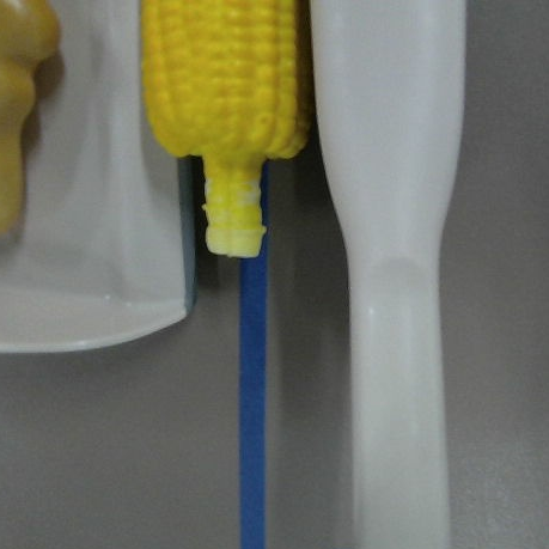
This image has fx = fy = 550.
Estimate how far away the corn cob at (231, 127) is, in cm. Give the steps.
Real size ≈ 4.6 cm
Endpoints: (153, 129), (309, 126)
Size in pixels = √((309 − 153)² + (129 − 126)²) = 156 px
Distance = focal length × real size / size in pixels = 550 × 4.6 / 156 = 16.2 cm
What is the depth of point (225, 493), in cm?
21.9
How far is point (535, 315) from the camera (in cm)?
21.1
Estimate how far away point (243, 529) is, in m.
0.222
